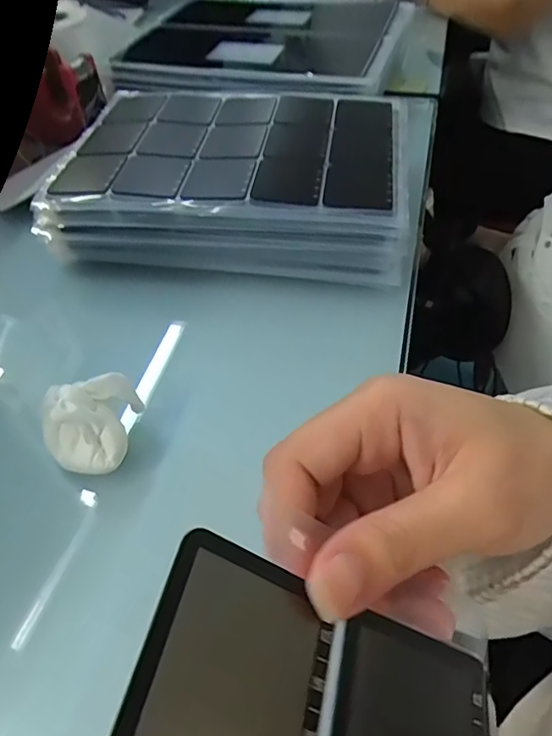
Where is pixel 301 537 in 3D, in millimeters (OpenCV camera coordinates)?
(8, 49, 156)

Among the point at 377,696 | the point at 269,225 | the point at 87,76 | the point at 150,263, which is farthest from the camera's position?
the point at 87,76

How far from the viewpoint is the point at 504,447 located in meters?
0.16

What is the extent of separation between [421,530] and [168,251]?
0.32 metres

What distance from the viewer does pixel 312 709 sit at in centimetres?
13.2

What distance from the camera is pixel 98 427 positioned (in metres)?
0.29

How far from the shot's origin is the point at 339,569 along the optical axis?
0.464 feet

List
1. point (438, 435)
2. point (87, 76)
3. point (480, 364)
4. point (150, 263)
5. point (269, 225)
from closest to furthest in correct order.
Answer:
point (438, 435), point (269, 225), point (150, 263), point (87, 76), point (480, 364)

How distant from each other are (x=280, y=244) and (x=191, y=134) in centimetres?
15.3

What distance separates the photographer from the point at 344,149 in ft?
1.43

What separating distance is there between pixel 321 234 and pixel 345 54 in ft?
1.33

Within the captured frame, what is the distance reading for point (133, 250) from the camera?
41.5cm

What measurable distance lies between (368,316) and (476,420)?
0.847 ft

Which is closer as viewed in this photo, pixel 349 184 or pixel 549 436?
pixel 549 436

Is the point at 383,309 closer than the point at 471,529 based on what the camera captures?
No

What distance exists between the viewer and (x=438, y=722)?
5.76 inches

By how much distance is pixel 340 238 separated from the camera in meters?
0.38

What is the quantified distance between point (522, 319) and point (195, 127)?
1.676 ft

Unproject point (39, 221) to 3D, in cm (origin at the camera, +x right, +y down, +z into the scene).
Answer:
(-18.3, -11.4, 41.3)

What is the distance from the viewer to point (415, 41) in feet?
2.57

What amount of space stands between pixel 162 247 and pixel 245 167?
0.299 ft

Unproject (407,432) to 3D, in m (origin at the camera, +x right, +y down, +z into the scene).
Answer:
(0.042, 0.020, 0.169)

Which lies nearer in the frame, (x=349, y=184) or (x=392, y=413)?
(x=392, y=413)
